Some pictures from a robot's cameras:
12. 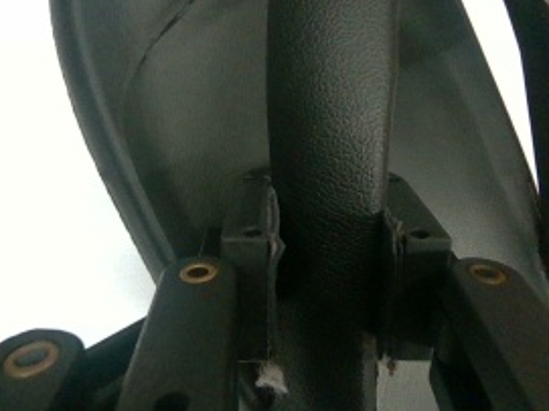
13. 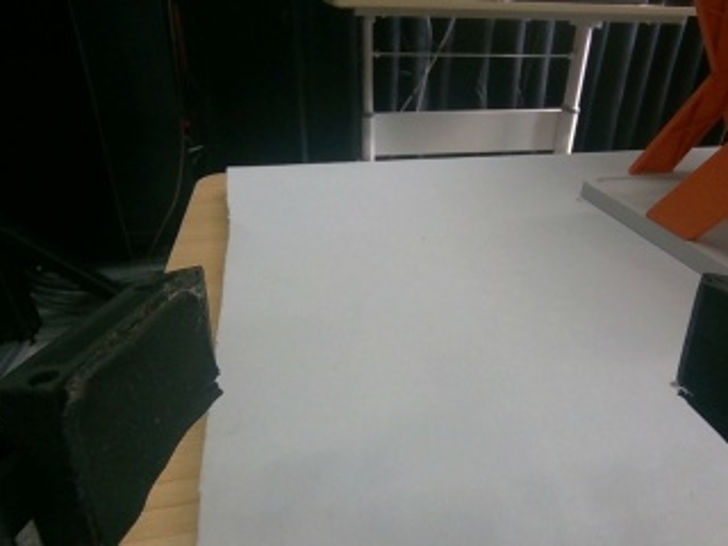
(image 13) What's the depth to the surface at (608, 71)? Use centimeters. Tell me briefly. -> Maybe 182.3 centimetres.
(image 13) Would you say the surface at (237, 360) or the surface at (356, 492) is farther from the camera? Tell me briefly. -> The surface at (237, 360), by depth.
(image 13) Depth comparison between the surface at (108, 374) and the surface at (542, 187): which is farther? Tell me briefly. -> That would be the surface at (542, 187).
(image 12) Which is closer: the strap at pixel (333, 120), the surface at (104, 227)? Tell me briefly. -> It looks like the strap at pixel (333, 120) is nearer.
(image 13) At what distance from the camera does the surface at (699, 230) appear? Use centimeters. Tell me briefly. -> 26.3 centimetres from the camera.
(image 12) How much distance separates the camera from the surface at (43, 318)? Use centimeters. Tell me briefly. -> Roughly 16.9 centimetres from the viewpoint.
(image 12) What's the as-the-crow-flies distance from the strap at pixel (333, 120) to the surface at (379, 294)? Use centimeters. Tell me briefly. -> ~3.4 centimetres
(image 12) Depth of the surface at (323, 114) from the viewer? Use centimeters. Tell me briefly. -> Estimated at 8.0 centimetres.
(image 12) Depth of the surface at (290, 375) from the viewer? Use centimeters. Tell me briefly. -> Its depth is about 8.7 centimetres.
